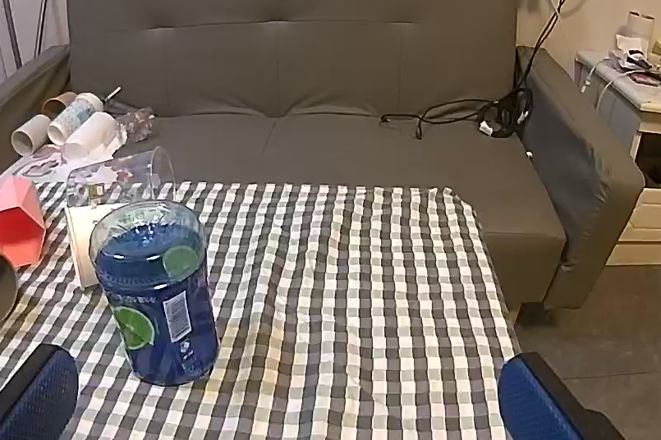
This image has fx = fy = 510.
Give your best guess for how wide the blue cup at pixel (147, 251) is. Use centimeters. 6.1 centimeters wide.
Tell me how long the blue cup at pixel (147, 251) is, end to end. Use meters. That's around 0.122 meters.
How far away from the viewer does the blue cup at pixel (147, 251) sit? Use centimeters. Close to 28.7 centimeters.
